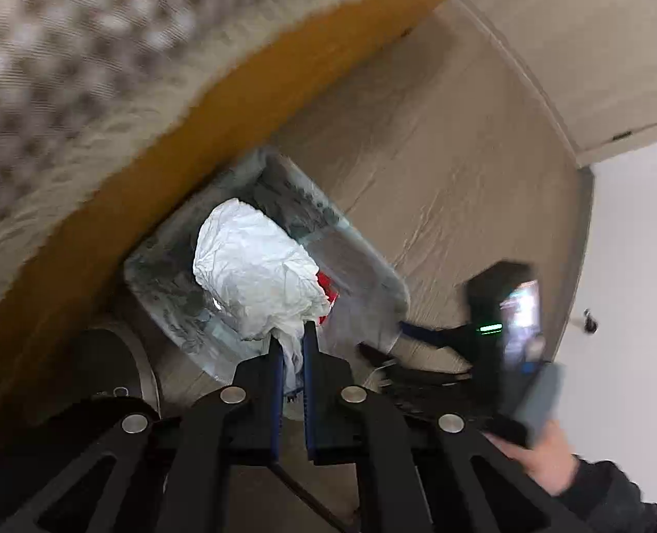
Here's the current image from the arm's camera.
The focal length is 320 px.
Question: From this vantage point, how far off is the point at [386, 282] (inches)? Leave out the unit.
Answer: 14.6

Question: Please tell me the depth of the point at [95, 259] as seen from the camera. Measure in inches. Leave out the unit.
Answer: 7.6

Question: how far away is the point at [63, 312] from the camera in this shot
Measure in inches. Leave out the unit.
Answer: 8.0

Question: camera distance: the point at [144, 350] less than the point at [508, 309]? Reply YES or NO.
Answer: NO

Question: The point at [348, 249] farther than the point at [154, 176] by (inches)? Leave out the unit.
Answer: 7.3

